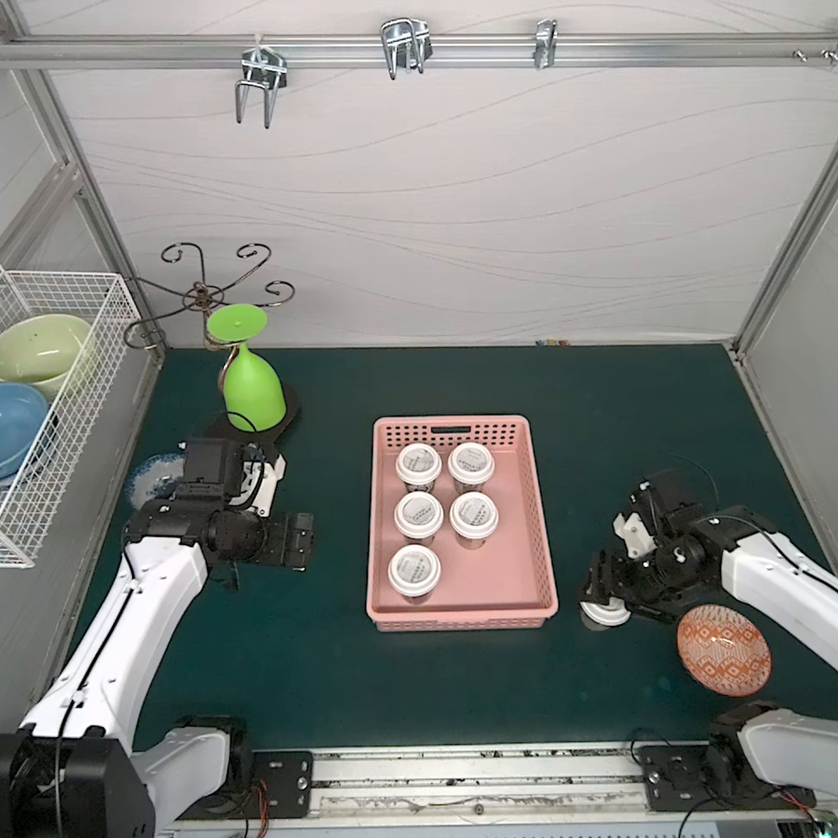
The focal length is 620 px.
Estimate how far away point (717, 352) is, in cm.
125.9
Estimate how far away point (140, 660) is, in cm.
46.7
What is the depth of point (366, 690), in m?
0.819
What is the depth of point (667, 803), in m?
0.738
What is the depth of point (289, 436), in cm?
110.2
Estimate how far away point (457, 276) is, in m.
1.161
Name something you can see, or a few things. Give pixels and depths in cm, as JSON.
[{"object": "green yogurt cup white lid", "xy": [418, 465], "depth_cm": 98.2}, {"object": "dark cup holder stand", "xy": [201, 296], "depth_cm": 85.1}]
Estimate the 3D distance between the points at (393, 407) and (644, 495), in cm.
52.0
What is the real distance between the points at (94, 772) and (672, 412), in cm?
102.6
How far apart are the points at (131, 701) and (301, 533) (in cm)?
31.2
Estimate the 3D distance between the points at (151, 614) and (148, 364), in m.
0.864
